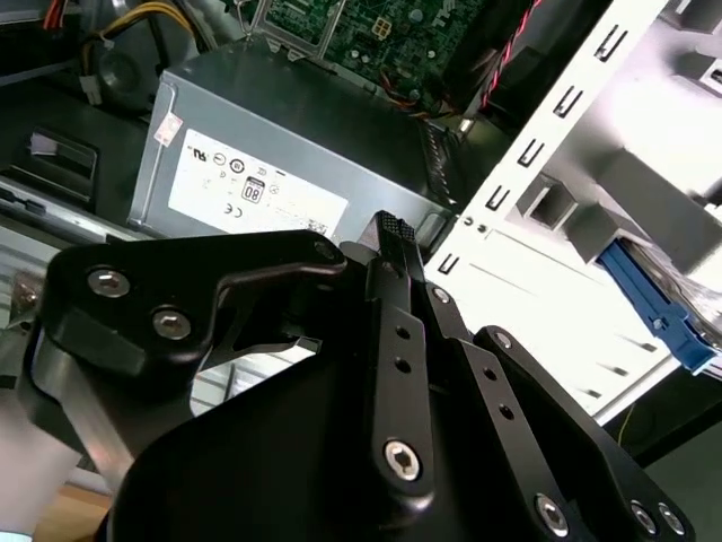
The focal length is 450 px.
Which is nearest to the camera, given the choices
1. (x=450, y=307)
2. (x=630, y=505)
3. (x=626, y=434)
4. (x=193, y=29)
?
(x=630, y=505)

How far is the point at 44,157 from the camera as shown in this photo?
0.208 m

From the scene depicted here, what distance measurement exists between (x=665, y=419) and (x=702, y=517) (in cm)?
34.6

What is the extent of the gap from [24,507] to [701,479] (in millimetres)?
2069

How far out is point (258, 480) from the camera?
2.37 inches

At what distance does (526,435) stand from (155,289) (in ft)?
0.231

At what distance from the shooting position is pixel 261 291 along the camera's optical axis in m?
0.098

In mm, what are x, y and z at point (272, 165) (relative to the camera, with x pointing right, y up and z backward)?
(-39, 47, -201)

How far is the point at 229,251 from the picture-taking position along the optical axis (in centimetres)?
9.6

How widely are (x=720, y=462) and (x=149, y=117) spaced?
2079 mm

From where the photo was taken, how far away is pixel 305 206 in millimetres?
211

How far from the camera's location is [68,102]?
31.6cm

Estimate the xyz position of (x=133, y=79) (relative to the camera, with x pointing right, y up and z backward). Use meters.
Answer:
(-0.167, 0.140, -0.327)

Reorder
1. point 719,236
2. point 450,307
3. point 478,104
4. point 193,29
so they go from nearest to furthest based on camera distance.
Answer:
point 450,307 → point 478,104 → point 719,236 → point 193,29

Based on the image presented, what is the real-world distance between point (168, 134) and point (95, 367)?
0.153m

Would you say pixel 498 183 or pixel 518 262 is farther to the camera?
pixel 518 262

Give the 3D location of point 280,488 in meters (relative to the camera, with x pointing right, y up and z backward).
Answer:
(-0.011, -0.030, -0.061)

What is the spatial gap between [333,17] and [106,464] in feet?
0.925

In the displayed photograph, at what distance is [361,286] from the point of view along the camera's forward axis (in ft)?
0.398

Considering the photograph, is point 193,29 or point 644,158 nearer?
point 193,29

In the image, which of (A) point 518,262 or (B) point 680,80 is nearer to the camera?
(B) point 680,80

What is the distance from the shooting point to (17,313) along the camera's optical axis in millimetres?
453

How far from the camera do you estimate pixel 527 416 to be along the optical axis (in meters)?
0.104
